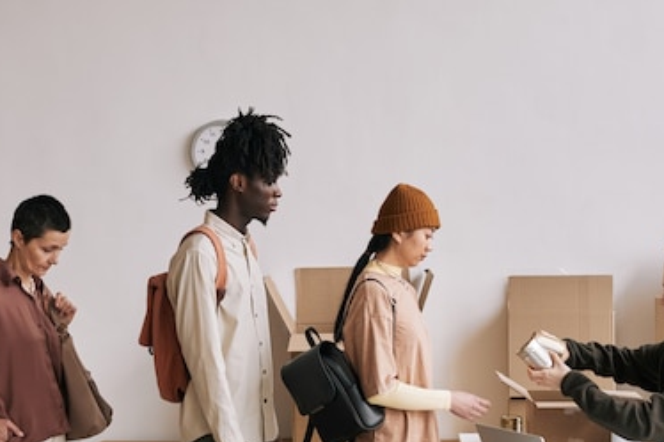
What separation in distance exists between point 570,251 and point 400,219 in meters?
1.93

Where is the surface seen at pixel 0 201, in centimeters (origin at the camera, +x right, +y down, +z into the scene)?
(-141, -8, 502)

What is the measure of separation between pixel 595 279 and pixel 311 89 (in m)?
1.38

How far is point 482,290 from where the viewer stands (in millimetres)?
4920

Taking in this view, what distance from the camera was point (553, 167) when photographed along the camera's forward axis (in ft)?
16.1

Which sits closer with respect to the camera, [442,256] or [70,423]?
[70,423]

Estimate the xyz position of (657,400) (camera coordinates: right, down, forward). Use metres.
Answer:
(0.82, 0.45, 3.04)

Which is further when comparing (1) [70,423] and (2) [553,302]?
(2) [553,302]

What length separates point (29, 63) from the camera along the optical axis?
5.01 meters

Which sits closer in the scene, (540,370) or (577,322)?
(540,370)

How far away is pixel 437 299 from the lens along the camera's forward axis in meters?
4.94

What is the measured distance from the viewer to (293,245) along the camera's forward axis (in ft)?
16.2

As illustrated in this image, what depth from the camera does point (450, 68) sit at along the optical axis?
194 inches

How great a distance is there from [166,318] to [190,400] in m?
0.23

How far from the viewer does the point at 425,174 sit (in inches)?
194

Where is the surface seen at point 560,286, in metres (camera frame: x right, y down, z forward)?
(0.89, 0.26, 4.71)

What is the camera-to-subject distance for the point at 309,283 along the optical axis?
4.85m

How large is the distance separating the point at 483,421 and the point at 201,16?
2.04m

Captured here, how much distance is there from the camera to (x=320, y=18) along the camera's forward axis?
4.95m

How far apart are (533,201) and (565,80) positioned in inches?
20.0

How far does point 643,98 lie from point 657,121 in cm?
11
